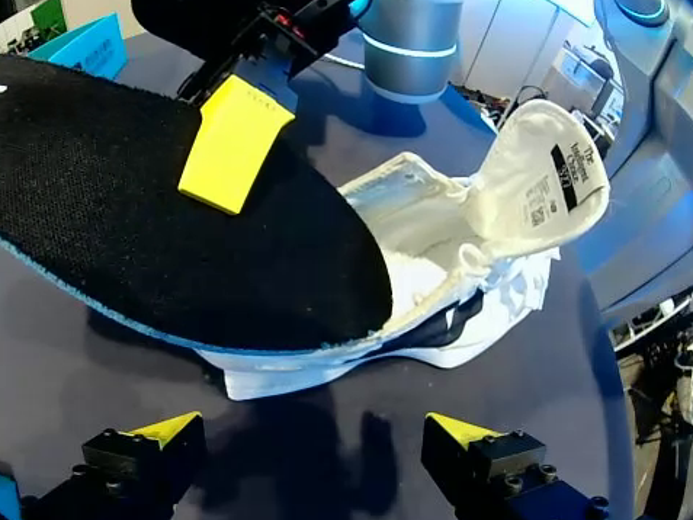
Which one is farther, camera-wise: the surface at <549, 326> or the surface at <151, 74>?
surface at <151, 74>
Report the depth value at the surface at <391, 106>. Give it in cm. Just the number.
40.7
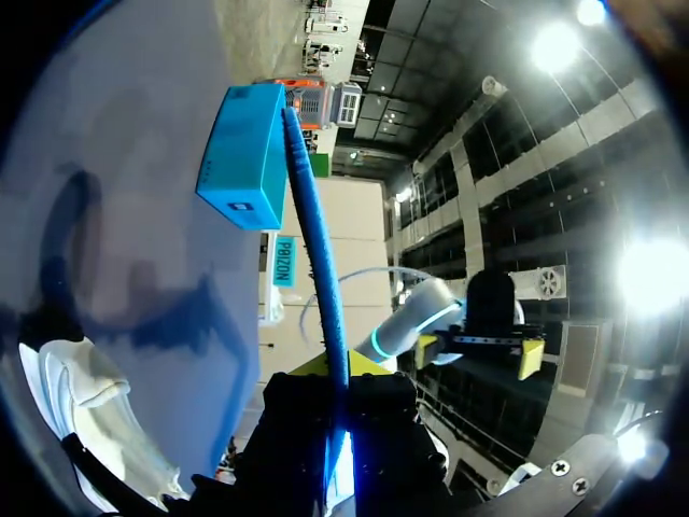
Which one is farther, camera-wise: the surface at <366, 256> or the surface at <468, 262>?
surface at <468, 262>
Report the depth value at the surface at <348, 281>. Give it in cm. Just the number.
242.7
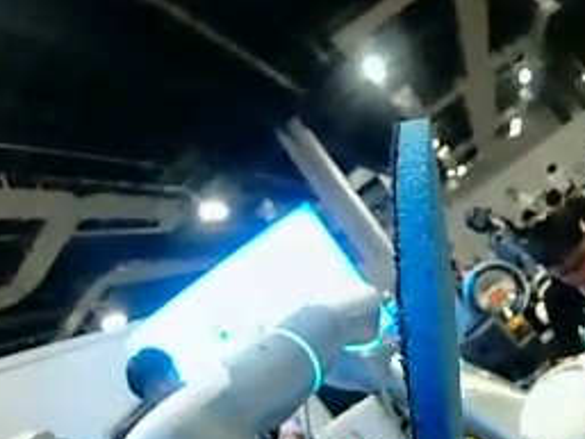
Which one is farther, camera-wise: the surface at <51, 262> or the surface at <306, 130>?
surface at <306, 130>
Report the depth value at the surface at <110, 151>. Give it in cm. Just the number.
519.7
